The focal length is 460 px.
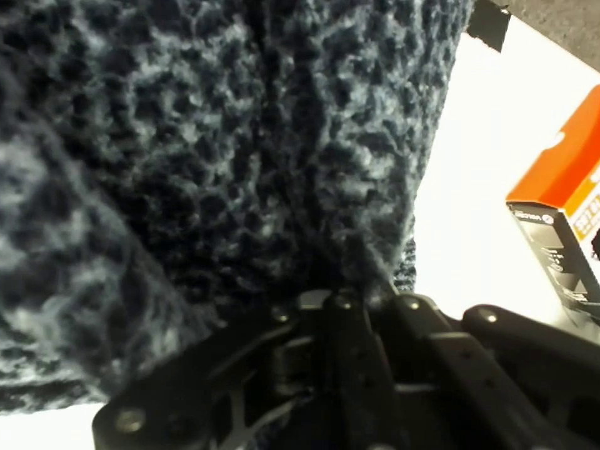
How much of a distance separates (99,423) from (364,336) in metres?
0.058

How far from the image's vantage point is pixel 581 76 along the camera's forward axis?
46.3cm

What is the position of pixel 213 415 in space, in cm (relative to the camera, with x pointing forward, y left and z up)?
(9.3, 1.8, -3.9)

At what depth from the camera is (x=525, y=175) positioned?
0.445 meters

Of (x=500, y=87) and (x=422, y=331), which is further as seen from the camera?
(x=500, y=87)

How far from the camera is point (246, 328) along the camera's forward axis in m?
0.114

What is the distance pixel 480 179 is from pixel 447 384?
363mm

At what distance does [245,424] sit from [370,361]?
3.6 centimetres

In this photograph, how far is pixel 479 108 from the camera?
406 millimetres

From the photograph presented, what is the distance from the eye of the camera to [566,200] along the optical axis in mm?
401

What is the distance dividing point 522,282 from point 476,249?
8.2 cm

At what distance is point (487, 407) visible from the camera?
0.084 meters

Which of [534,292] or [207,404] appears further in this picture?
[534,292]

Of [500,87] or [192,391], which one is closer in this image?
[192,391]

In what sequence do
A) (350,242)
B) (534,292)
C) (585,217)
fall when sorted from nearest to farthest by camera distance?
(350,242) → (585,217) → (534,292)

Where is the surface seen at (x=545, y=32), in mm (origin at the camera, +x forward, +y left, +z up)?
(1620, -822, 648)

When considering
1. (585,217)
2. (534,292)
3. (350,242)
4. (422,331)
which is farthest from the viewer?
(534,292)

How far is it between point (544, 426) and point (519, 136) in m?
0.409

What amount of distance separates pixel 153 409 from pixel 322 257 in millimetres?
70

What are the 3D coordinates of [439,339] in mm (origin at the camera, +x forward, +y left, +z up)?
(105, -31, -26)

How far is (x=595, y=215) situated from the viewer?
1.376ft

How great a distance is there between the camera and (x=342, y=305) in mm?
126

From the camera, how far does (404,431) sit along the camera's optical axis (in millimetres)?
76
